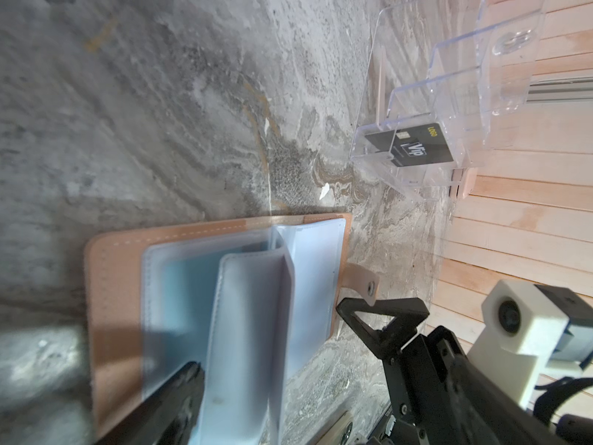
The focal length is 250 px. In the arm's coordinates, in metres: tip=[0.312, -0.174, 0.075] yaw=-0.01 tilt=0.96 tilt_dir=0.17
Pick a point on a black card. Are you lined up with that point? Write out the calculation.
Black card: pixel (418, 147)
Spot straight below the gripper: (247, 321)
Offset right in the picture ≈ 0.161 m
Offset up in the picture ≈ 0.072 m
Picture right, in the arm's axes = (cos(yaw), sin(yaw)) = (cos(-0.01), sin(-0.01)) = (1.000, -0.010)
Picture up, in the arm's axes = (-sin(yaw), cos(yaw)) = (0.010, 1.000)
Move = offset right × picture right + offset up × picture up = 0.161 × (1.000, -0.010) + 0.072 × (0.010, 1.000) = (0.162, 0.070) m
Target = tip + move = (0.312, -0.174) + (0.162, 0.070) = (0.474, -0.104) m
Distance to move = √(0.162² + 0.070²) = 0.176 m
Lined up (within 0.02 m)? 0.176 ≥ 0.02, so no
